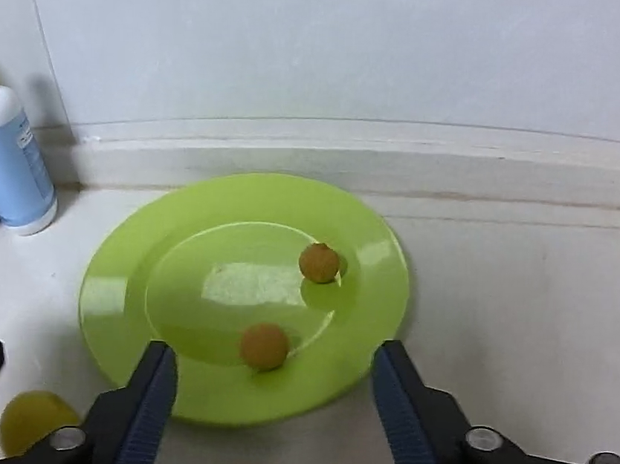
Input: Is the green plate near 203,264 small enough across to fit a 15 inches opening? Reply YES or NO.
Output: YES.
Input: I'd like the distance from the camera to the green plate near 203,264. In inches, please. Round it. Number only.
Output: 13
